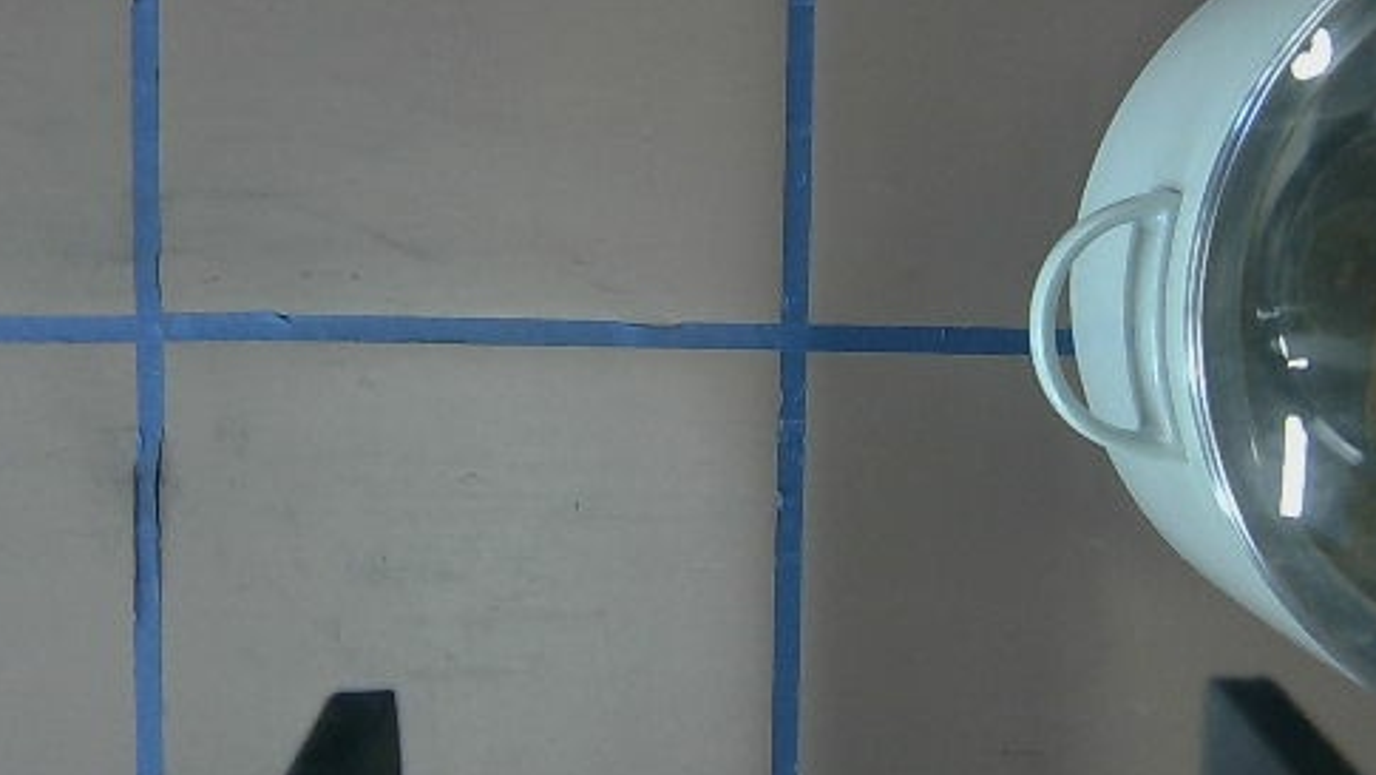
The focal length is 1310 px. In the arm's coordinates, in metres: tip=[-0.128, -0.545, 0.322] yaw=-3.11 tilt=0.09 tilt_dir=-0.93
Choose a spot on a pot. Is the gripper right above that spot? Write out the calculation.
Pot: at (1252, 194)
Going straight down, the gripper lands at: (768, 373)
Offset right in the image ≈ 0.126 m
Offset up in the image ≈ 0.064 m
Image right, in the arm's axes = (cos(yaw), sin(yaw)) = (cos(-3.11), sin(-3.11)) = (-1.000, -0.032)
Image up, in the arm's axes = (-sin(yaw), cos(yaw)) = (0.032, -1.000)
Move = offset right · image right + offset up · image up = 0.126 · (-1.000, -0.032) + 0.064 · (0.032, -1.000) = (-0.124, -0.068) m
New position = tip + move = (-0.128, -0.545) + (-0.124, -0.068) = (-0.252, -0.613) m
Length of the move = √((-0.124)² + (-0.068)²) = 0.141 m
Lined up (within 0.02 m)? 0.141 ≥ 0.02, so no
